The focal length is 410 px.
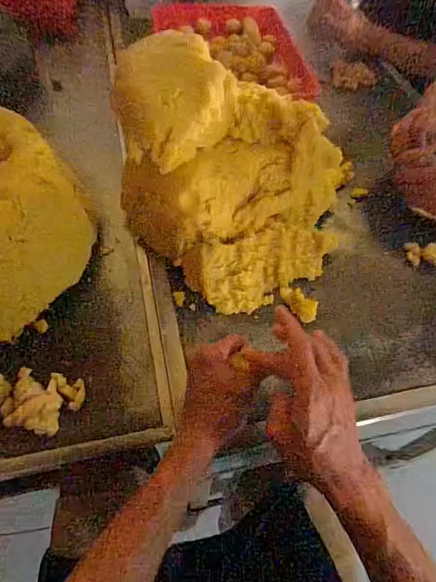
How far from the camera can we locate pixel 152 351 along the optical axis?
1.632ft

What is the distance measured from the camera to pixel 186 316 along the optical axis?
0.520m

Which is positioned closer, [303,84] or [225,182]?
[225,182]

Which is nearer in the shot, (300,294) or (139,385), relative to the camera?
(139,385)

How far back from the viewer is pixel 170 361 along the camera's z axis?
49.1 cm

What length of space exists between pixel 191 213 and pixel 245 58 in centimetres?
51.3

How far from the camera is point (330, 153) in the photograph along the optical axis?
22.16 inches

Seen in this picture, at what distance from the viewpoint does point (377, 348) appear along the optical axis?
505mm

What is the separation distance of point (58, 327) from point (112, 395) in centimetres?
11.5

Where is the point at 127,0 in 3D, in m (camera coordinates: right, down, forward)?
(-0.212, -0.680, 0.952)

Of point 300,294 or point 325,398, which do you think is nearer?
point 325,398

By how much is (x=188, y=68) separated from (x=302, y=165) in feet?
0.604

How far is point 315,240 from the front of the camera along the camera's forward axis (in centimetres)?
56.8

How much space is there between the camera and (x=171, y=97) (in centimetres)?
45.1

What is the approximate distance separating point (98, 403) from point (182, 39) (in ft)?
1.401

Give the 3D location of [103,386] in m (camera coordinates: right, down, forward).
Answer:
(-0.132, 0.109, 0.468)

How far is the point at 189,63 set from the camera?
1.503 feet

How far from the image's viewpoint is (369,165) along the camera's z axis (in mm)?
687

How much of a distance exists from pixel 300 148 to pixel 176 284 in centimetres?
23.8

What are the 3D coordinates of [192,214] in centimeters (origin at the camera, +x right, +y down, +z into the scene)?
(-3.2, -9.5, 50.6)

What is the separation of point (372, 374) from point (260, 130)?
337mm

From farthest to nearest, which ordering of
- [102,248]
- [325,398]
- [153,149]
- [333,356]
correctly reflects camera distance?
[102,248] → [153,149] → [333,356] → [325,398]

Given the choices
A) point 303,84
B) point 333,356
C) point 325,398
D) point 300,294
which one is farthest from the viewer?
point 303,84
